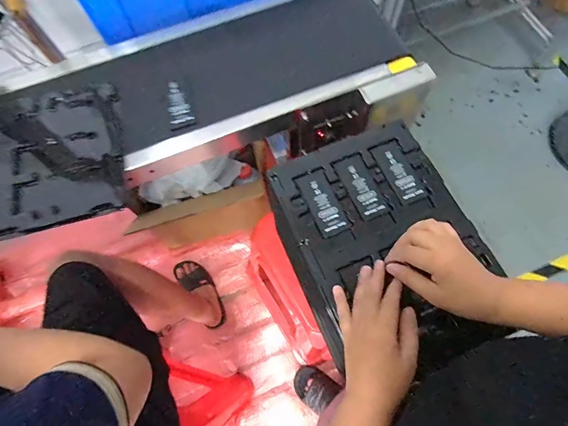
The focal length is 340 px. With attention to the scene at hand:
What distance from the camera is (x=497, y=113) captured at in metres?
1.372

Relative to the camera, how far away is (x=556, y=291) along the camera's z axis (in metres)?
0.328

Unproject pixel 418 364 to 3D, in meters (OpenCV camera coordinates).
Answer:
(0.143, 0.161, 0.359)

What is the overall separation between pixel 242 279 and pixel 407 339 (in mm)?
846

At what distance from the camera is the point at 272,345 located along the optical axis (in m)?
1.115

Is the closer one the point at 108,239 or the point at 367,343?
the point at 367,343

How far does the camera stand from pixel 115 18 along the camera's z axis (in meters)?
0.667

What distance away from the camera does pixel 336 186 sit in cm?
49.4

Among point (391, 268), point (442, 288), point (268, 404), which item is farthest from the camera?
point (268, 404)

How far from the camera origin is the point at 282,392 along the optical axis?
1.077m

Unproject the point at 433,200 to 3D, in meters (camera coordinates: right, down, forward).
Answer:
(0.215, -0.017, 0.486)

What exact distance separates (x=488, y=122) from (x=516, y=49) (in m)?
0.338

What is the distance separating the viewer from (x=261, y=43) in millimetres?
708

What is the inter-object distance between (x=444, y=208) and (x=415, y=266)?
143 mm

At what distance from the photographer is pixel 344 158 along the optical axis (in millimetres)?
508

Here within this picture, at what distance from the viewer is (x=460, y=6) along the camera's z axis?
162.0cm

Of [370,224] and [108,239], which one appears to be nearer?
[370,224]

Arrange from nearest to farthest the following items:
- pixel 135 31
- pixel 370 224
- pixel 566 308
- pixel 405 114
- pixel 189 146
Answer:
pixel 566 308 < pixel 370 224 < pixel 189 146 < pixel 135 31 < pixel 405 114

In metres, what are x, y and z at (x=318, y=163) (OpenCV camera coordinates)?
(0.052, -0.075, 0.506)

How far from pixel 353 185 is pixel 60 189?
17.15 inches

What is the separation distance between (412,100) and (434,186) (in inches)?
41.17

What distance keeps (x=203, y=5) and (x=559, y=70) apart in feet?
4.879

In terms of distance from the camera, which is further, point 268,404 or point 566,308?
point 268,404
